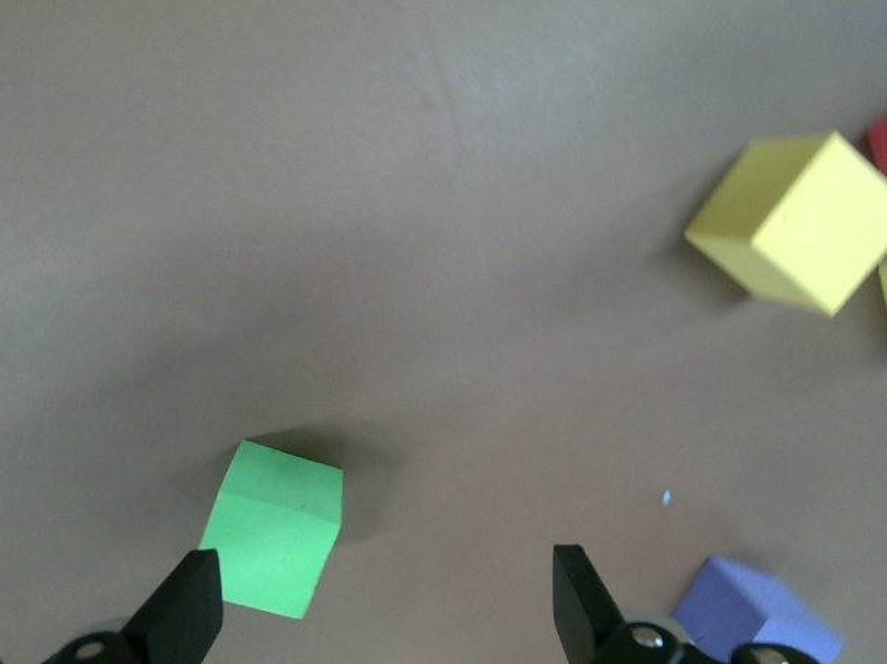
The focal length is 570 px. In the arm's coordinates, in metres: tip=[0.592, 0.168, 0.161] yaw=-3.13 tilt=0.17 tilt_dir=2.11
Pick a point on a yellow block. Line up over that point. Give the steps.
Yellow block: pixel (803, 220)
Spot straight below the gripper: (377, 381)
Gap right in the image ≈ 0.201 m
Gap up in the image ≈ 0.090 m
Image right, in the arm's axes = (cos(yaw), sin(yaw)) = (cos(-3.13), sin(-3.13)) = (-1.000, -0.012)
Image up, in the arm's axes = (-sin(yaw), cos(yaw)) = (0.012, -1.000)
Move = gap right * image right + gap up * image up = 0.201 * (-1.000, -0.012) + 0.090 * (0.012, -1.000) = (-0.200, -0.092) m
Goal = tip + move = (0.592, 0.168) + (-0.200, -0.092) = (0.392, 0.076) m
Length of the move = sqrt((-0.200)^2 + (-0.092)^2) = 0.220 m
Lined up before the move (within 0.02 m)? 0.220 >= 0.02, so no
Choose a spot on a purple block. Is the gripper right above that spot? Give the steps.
Purple block: pixel (756, 612)
Spot straight below the gripper: (377, 381)
Gap right in the image ≈ 0.224 m
Gap up in the image ≈ -0.144 m
Image right, in the arm's axes = (cos(yaw), sin(yaw)) = (cos(-3.13), sin(-3.13)) = (-1.000, -0.012)
Image up, in the arm's axes = (-sin(yaw), cos(yaw)) = (0.012, -1.000)
Move = gap right * image right + gap up * image up = 0.224 * (-1.000, -0.012) + (-0.144) * (0.012, -1.000) = (-0.226, 0.141) m
Goal = tip + move = (0.592, 0.168) + (-0.226, 0.141) = (0.366, 0.309) m
Length of the move = sqrt((-0.226)^2 + 0.141^2) = 0.266 m
Lined up (within 0.02 m)? 0.266 >= 0.02, so no
